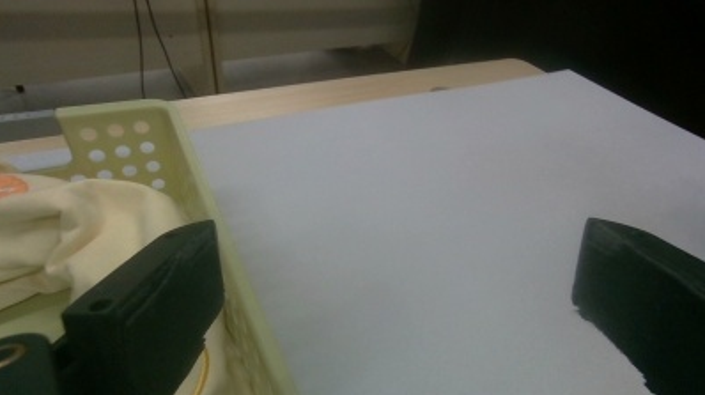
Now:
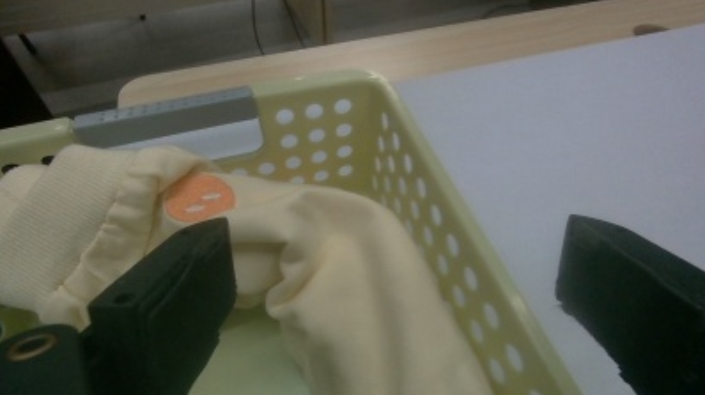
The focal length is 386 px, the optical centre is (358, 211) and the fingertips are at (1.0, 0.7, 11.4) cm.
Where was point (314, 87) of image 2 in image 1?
[112, 111]
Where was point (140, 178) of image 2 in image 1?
out of view
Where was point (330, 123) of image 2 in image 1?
[132, 140]
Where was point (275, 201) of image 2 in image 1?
[57, 186]
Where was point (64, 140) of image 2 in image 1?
out of view
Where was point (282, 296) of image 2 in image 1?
[59, 256]
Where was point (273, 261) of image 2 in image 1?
[57, 233]
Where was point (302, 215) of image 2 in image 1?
[82, 196]
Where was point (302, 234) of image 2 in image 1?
[78, 207]
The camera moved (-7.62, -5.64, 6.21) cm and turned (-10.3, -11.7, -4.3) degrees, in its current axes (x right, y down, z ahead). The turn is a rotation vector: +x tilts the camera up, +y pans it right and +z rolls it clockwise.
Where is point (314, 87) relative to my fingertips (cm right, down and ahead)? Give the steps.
Same point in image 1: (112, 111)
Lens distortion: small
With the camera's turn undone = (112, 111) rotated by (10.3, 11.7, 4.3) degrees = (210, 32)
Disparity in x = 210 - 314 = -104 px
Pixels from centre = 210 - 358 = -148 px
Depth = (focal length * move right - pixels from centre * move ahead) / disparity = (386 * (-7.62) - (-148) * 6.21) / (-104) = (-2941.32 - (-919.08)) / (-104) = -2022.24 / (-104) = 19.4 cm
Right of the camera = (x - centre x) * depth / focal length = (314 - 358) * 19.4 / 386 = -2.2 cm
Down from the camera = (y - centre y) * depth / focal length = (87 - 211) * 19.4 / 386 = -6.2 cm
Offset = (right, down, depth) - fingertips = (-2.2, -6.2, 19.4) - (1.0, 0.7, 11.4) = (-3.2, -6.9, 8.0) cm
Between the fingers? no
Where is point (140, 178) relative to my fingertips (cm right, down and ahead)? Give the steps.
Same point in image 1: out of view, so can't triangulate
Depth by eye ~ 15.7 cm
Right of the camera = (x - centre x) * depth / focal length = (140 - 358) * 15.7 / 386 = -8.9 cm
Down from the camera = (y - centre y) * depth / focal length = (178 - 211) * 15.7 / 386 = -1.3 cm
Offset = (right, down, depth) - fingertips = (-8.9, -1.3, 15.7) - (1.0, 0.7, 11.4) = (-9.9, -2.0, 4.3) cm
Between the fingers? no
